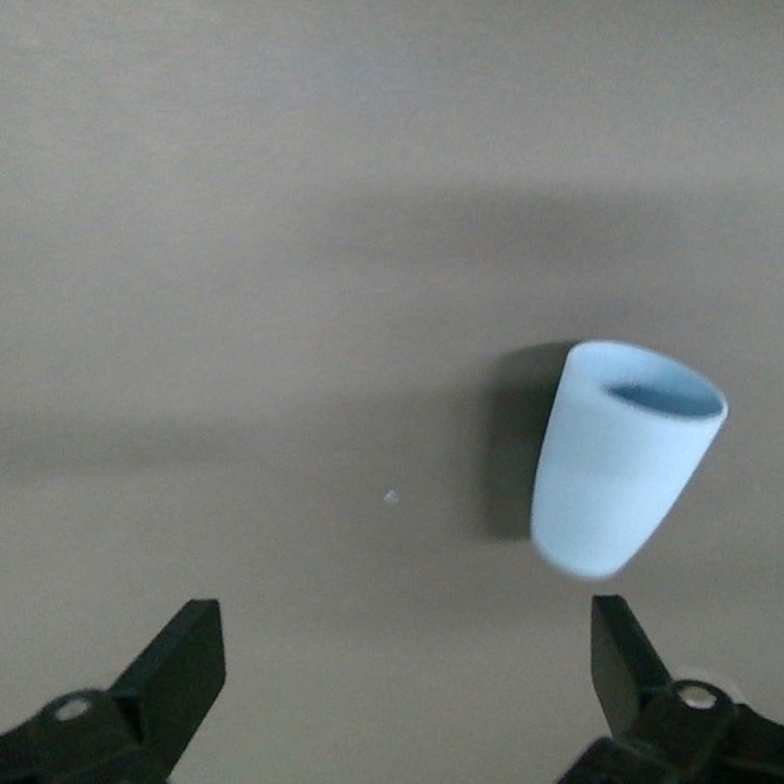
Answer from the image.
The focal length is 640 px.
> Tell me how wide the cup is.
roughly 3 inches
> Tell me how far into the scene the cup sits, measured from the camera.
Around 11 inches.
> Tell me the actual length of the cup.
Somewhere around 5 inches.
